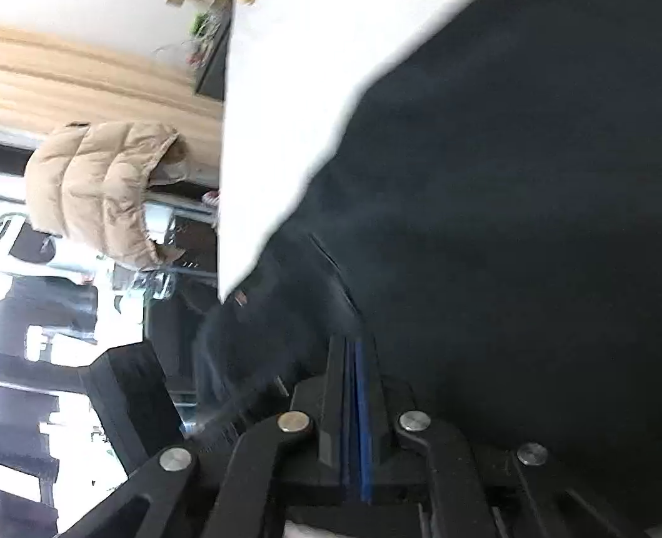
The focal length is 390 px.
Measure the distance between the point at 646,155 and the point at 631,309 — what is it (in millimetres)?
46

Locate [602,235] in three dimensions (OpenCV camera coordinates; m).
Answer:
(0.081, -0.009, 0.093)

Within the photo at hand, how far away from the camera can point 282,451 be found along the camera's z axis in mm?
74

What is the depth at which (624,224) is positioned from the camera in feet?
0.284

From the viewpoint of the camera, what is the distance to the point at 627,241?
86 mm

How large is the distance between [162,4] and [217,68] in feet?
1.576

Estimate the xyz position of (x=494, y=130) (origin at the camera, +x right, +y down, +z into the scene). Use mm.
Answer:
(63, -53, 131)

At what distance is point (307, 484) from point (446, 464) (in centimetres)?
2.8

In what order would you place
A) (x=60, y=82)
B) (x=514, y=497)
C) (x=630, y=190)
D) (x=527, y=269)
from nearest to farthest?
(x=514, y=497)
(x=630, y=190)
(x=527, y=269)
(x=60, y=82)

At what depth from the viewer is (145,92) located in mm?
1434

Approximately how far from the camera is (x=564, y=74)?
0.103 m

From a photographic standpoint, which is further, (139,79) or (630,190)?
(139,79)

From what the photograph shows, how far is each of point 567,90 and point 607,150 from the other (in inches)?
1.11

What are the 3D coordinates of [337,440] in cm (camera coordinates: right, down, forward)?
(0.1, 3.8, 7.8)

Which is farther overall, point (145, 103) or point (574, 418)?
point (145, 103)

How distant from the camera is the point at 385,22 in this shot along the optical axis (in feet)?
0.759

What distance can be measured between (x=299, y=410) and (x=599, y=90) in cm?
13.4

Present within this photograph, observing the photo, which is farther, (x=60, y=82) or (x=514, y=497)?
(x=60, y=82)

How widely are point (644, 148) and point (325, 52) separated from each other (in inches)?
11.49

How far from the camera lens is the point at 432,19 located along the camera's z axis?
19.1 centimetres

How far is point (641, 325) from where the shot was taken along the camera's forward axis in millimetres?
80

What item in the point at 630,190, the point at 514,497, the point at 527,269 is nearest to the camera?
the point at 514,497

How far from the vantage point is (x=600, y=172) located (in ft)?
0.307
